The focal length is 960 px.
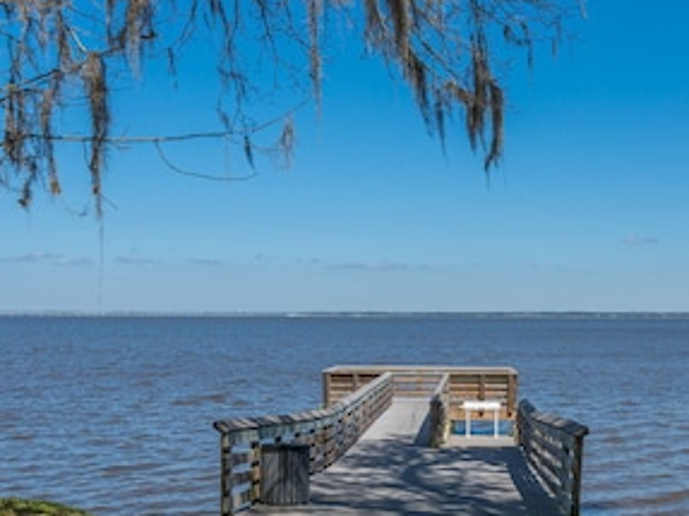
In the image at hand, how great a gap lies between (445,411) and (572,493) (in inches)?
328

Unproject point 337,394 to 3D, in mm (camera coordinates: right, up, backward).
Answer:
(-163, -3657, -25408)

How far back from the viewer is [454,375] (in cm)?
2594

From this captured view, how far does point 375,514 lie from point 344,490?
1473 mm

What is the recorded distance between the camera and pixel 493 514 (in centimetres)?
1023

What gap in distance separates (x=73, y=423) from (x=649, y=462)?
57.1ft

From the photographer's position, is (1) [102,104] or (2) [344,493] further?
(2) [344,493]

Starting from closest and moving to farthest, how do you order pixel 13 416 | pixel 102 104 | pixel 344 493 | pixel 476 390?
pixel 102 104
pixel 344 493
pixel 476 390
pixel 13 416

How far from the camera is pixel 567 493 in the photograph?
33.7 ft

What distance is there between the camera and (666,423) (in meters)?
29.4

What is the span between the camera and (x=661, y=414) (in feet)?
106

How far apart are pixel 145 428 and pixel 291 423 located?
17.3 m

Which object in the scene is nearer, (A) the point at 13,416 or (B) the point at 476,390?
(B) the point at 476,390

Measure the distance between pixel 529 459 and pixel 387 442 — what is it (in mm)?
2998

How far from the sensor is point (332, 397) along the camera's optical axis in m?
24.9

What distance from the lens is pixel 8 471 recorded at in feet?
68.9

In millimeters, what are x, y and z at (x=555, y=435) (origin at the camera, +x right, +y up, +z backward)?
(2537, -2131, -11204)

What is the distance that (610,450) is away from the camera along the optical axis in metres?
23.4

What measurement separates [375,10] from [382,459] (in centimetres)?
933

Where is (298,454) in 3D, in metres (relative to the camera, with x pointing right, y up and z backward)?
(-0.51, -2.25, -10.88)

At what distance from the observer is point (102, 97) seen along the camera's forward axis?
5.45m

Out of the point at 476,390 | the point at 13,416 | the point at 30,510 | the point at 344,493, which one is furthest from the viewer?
the point at 13,416

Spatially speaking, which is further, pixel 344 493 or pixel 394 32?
pixel 344 493
